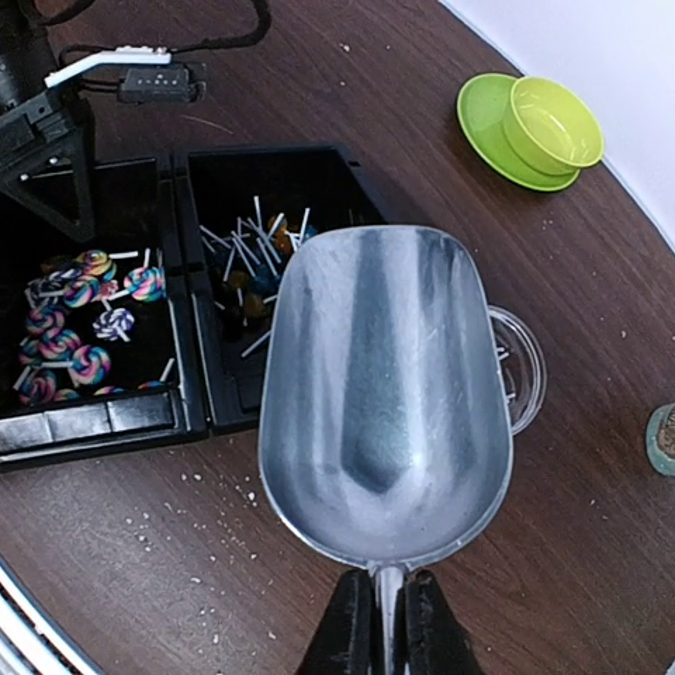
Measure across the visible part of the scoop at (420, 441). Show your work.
True size ≈ 5.7 cm
Edges: (260, 471), (508, 426)
Size in the image = √((508 − 260)² + (471 − 426)²) = 252 px
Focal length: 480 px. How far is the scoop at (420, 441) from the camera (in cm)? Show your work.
Distance = focal length × true size ÷ size in the image = 480 × 5.7 ÷ 252 = 10.9 cm
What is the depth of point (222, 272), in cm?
30.4
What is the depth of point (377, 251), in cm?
13.6
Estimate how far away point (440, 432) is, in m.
0.11
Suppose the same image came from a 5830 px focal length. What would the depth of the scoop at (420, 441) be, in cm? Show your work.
Distance = focal length × true size ÷ size in the image = 5830 × 5.7 ÷ 252 = 131.9 cm
